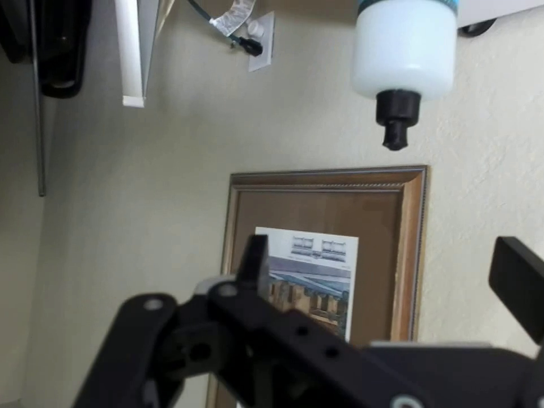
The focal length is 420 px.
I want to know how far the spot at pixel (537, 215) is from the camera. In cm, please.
The range from the camera to the spot at pixel (537, 215) is 42.2 centimeters.
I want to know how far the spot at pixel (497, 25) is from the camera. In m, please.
The distance between the lens and the spot at pixel (497, 25) is 0.471 meters.
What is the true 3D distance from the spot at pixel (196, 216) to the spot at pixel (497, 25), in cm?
The straight-line distance between the spot at pixel (196, 216) and the spot at pixel (497, 25) is 68.5 centimeters.
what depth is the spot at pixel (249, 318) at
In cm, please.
Measured from the camera, the spot at pixel (249, 318) is 10.1 centimeters away.
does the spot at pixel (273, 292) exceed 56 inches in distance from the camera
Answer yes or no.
No
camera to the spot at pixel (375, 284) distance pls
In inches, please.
From where the picture was taken, the spot at pixel (375, 284) is about 22.0 inches away.
